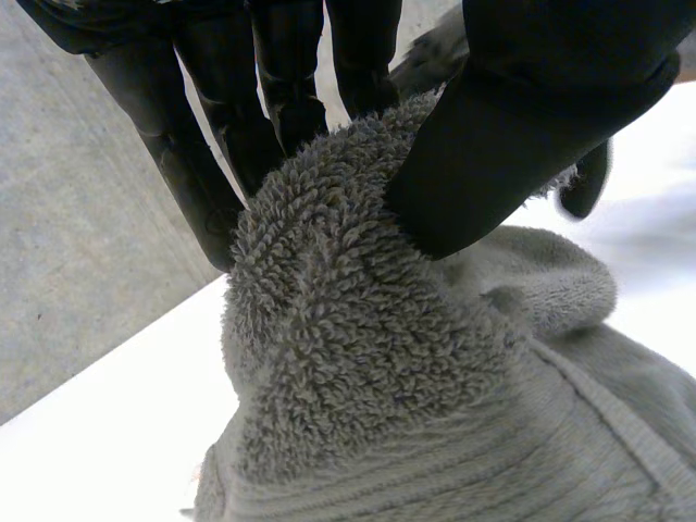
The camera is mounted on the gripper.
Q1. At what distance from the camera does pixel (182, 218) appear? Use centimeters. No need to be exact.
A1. 68 centimeters

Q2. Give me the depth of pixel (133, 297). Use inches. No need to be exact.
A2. 26 inches

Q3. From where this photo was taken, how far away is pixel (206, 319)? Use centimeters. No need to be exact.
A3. 61 centimeters

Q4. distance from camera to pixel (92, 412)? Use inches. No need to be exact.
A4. 20 inches

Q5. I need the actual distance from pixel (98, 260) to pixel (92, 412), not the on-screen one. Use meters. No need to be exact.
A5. 0.22 meters

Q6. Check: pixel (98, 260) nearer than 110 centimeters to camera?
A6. Yes

